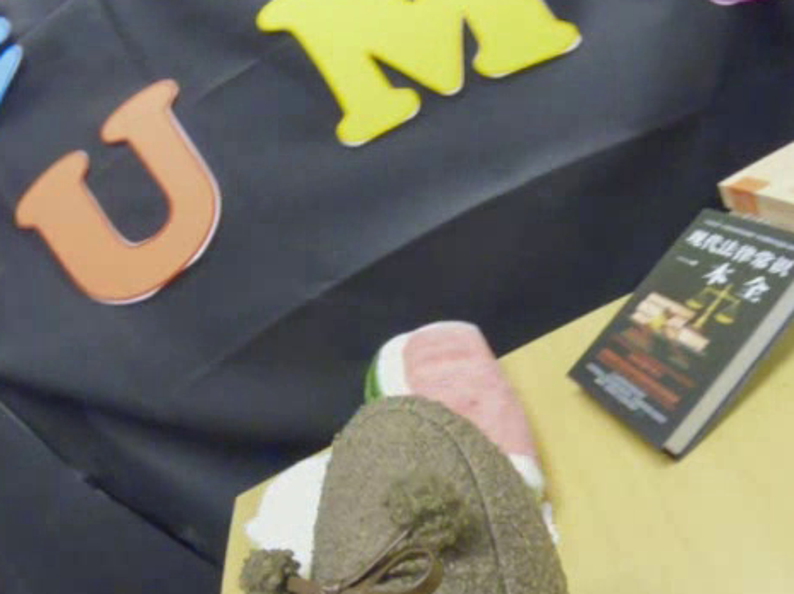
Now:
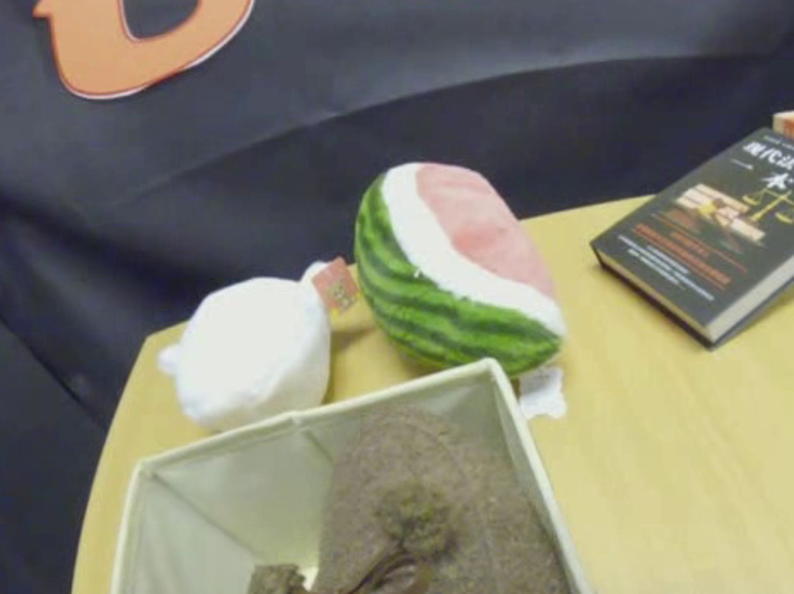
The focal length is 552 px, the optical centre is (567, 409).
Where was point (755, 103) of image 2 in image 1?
[709, 168]
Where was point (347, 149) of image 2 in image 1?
[353, 314]
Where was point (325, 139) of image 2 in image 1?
[331, 308]
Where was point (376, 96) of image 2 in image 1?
[359, 260]
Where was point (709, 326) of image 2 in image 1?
[670, 441]
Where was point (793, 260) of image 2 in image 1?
[740, 356]
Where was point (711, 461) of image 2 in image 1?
[675, 570]
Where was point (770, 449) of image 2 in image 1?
[727, 552]
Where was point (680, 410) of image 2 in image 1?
[653, 524]
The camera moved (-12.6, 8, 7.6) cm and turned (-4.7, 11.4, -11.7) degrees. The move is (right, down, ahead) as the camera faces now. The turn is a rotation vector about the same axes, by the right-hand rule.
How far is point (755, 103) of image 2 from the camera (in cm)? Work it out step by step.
Match in image 1: (709, 168)
Lens distortion: too large to triangulate
Estimated depth ≈ 66.7 cm
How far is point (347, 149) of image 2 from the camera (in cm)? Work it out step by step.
Match in image 1: (353, 314)
Lens distortion: too large to triangulate
Estimated depth ≈ 57.7 cm
